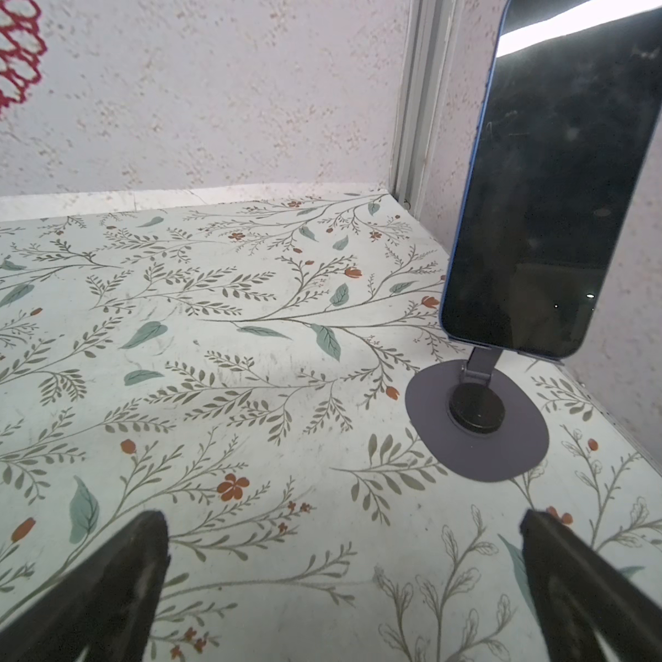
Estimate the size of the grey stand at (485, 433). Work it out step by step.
Real size ~ 8.0 cm
Edge pixels: (441, 363), (513, 477)
Apparent size = sqrt((513 - 441)**2 + (477 - 363)**2) = 135 px
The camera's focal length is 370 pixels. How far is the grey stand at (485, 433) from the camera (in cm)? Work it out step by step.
Distance from the camera = focal length * real size / apparent size = 370 * 8.0 / 135 = 21.9 cm
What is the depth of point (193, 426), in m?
0.214
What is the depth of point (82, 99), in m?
0.369
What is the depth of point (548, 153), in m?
0.158
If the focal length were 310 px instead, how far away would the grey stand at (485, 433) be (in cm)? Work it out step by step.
Distance from the camera = focal length * real size / apparent size = 310 * 8.0 / 135 = 18.4 cm
